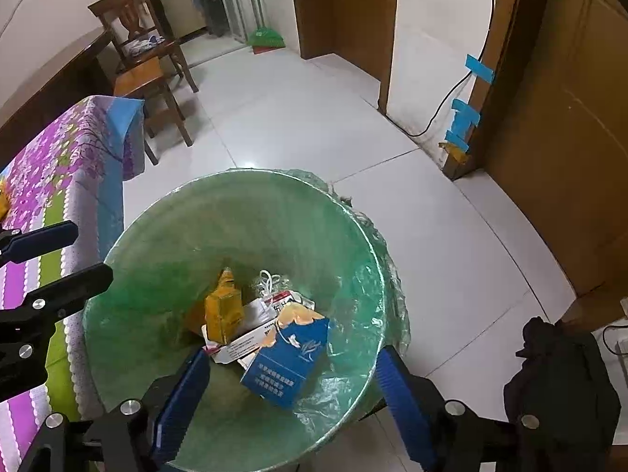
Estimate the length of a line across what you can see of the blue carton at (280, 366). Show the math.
Real span ~ 8.5 cm
Endpoints: (263, 397), (305, 324)
Apparent span = sqrt((305 - 263)**2 + (397 - 324)**2) = 84 px
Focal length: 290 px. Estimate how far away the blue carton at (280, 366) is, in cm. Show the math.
Distance = focal length * real span / apparent span = 290 * 8.5 / 84 = 29.3 cm
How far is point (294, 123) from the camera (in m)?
1.323
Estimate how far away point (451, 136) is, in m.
0.933
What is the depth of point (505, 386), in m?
0.749
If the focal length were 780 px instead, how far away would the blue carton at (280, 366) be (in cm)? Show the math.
Distance = focal length * real span / apparent span = 780 * 8.5 / 84 = 78.9 cm
